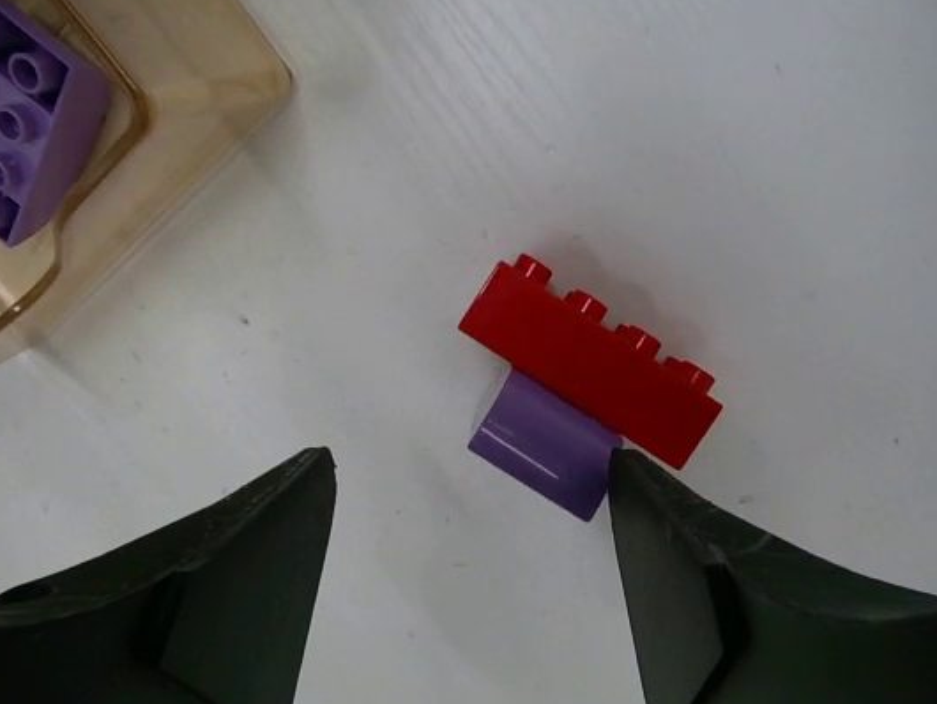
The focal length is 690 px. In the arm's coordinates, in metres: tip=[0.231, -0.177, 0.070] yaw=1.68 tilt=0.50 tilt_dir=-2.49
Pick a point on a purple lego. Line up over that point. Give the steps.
Purple lego: pixel (18, 110)
Where the gripper would land: (485, 431)
Offset right in the picture: about -0.126 m
Offset up in the picture: about 0.068 m
Picture right, in the arm's axes = (cos(yaw), sin(yaw)) = (cos(1.68), sin(1.68)) = (-0.109, 0.994)
Picture up, in the arm's axes = (-sin(yaw), cos(yaw)) = (-0.994, -0.109)
Move = offset right * picture right + offset up * picture up = -0.126 * (-0.109, 0.994) + 0.068 * (-0.994, -0.109) = (-0.054, -0.133) m
New position = tip + move = (0.231, -0.177) + (-0.054, -0.133) = (0.177, -0.310) m
Distance to move = sqrt((-0.054)^2 + (-0.133)^2) = 0.144 m
Lined up before the move (within 0.02 m)? 0.144 >= 0.02, so no
